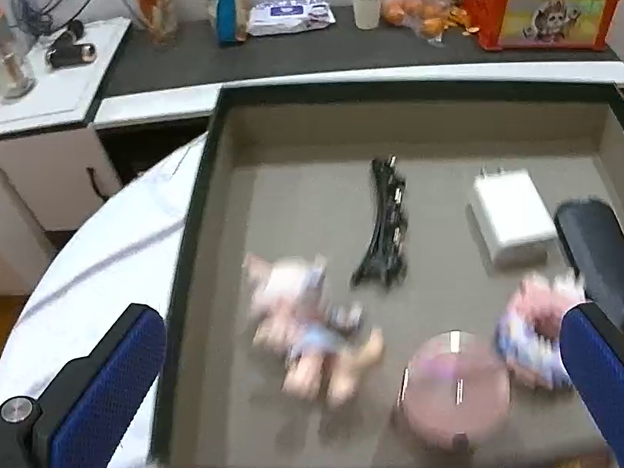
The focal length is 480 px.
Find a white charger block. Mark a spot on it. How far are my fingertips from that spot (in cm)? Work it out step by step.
Where the fingertips would meet: pixel (358, 294), depth ≈ 13.1 cm
White charger block: pixel (513, 216), depth ≈ 27.2 cm
Ahead = object depth - fingertip depth = 27.2 - 13.1 = 14.1 cm
Right of the fingertips ≈ 9.1 cm
Down from the fingertips ≈ -0.8 cm
Straight-line distance = sqrt(ahead^2 + right^2 + down^2) = sqrt(14.1^2 + 9.1^2 + (-0.8)^2) = 16.8 cm
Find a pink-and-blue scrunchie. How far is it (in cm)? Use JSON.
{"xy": [526, 333], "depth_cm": 21.8}
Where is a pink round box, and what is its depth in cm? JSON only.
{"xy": [455, 390], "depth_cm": 17.5}
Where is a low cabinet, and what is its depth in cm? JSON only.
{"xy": [371, 55], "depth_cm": 97.6}
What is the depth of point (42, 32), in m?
1.007
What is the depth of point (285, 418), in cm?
21.4
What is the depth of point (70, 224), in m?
1.046
